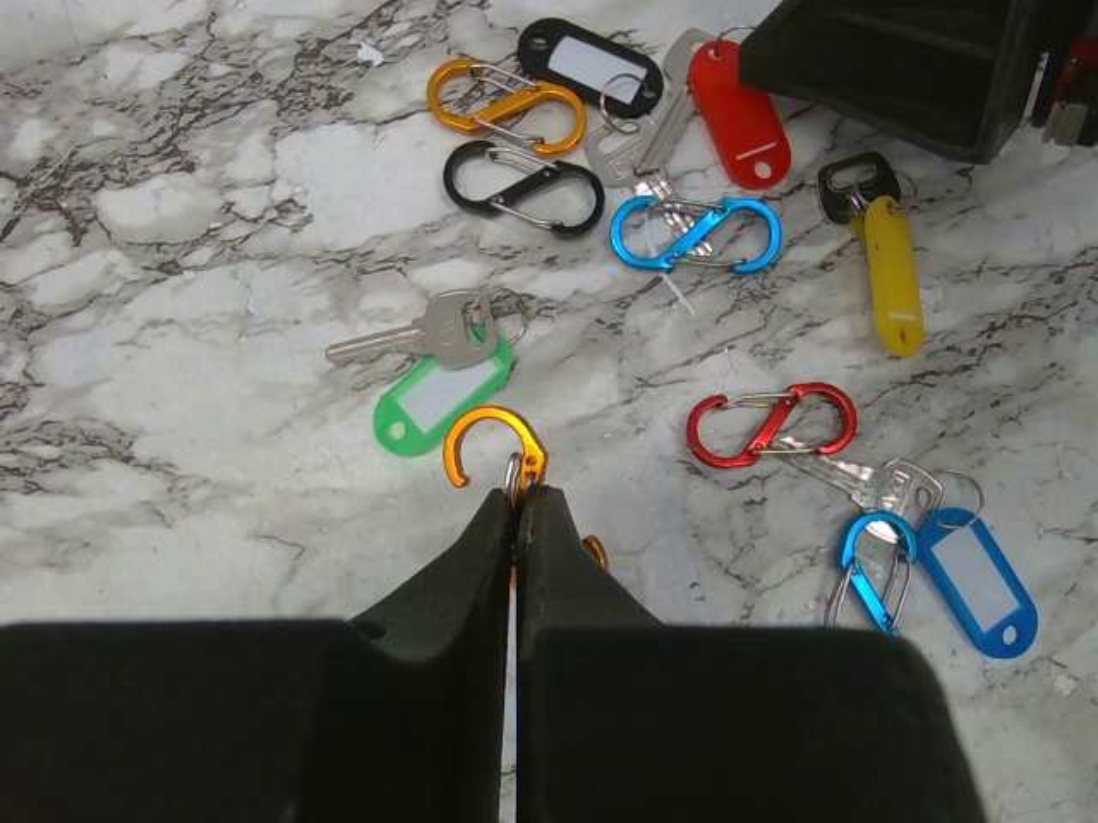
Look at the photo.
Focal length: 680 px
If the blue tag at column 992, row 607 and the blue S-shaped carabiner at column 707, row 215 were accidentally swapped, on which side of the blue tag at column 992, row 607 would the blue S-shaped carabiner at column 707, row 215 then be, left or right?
Right
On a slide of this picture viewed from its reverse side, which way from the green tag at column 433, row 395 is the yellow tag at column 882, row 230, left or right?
Left
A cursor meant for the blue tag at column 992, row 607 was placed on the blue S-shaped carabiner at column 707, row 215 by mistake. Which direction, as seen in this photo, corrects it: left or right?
Right
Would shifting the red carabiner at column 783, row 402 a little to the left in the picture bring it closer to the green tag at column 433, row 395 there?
Yes
